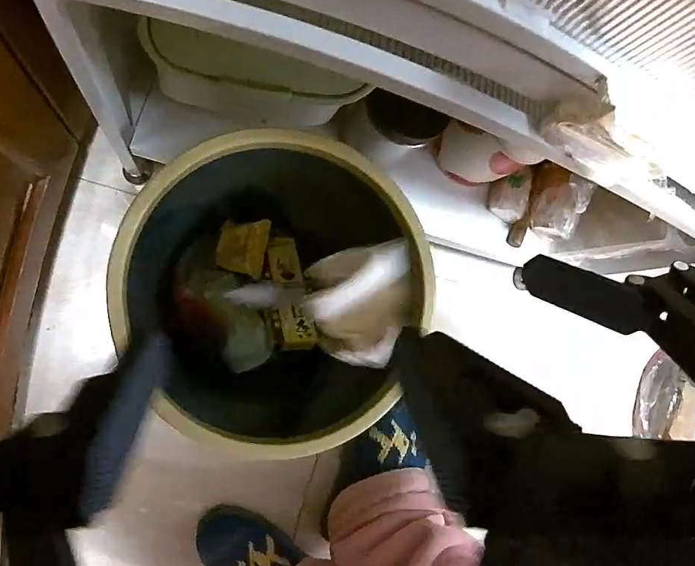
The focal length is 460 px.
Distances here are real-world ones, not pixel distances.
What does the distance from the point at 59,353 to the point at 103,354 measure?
58 millimetres

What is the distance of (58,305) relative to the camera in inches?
18.80

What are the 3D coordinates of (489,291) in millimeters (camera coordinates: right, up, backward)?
(203, -16, -637)

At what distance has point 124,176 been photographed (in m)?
0.50

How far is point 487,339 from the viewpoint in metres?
0.63

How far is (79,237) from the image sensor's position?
0.48 metres

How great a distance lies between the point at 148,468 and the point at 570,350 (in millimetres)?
640

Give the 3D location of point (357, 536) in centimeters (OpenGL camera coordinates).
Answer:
(2.0, -27.0, -43.8)

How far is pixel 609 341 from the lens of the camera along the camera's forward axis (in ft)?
2.35

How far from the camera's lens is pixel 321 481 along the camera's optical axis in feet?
1.84

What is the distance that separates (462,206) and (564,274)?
0.34 metres

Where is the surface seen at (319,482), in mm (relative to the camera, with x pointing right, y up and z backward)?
(-29, -260, -560)

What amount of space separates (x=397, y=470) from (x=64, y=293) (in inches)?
17.51

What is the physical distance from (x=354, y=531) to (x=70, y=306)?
16.48 inches

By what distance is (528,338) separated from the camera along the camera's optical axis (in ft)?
2.16

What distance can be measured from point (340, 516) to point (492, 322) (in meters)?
0.33

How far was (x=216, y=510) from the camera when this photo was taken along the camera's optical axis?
20.27 inches

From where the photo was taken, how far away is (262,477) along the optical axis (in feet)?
1.76
